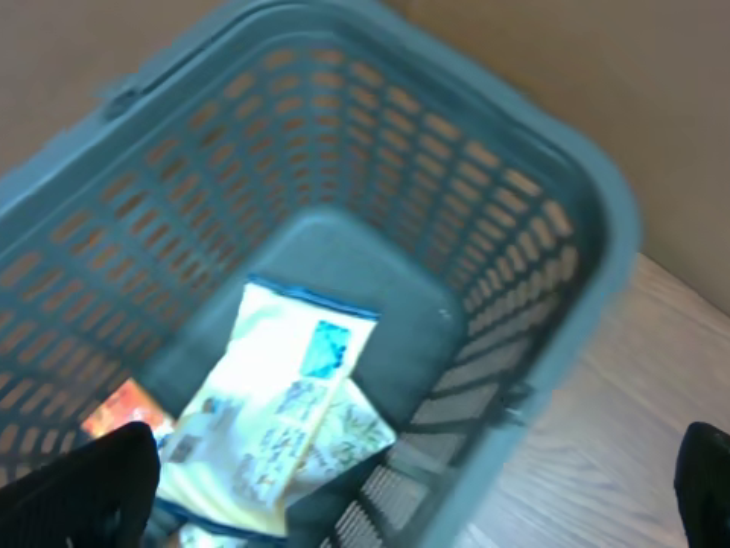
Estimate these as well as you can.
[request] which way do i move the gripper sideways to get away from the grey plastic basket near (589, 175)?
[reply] left
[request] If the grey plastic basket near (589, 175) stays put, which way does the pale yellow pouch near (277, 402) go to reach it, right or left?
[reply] right
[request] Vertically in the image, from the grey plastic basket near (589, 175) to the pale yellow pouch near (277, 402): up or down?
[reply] down
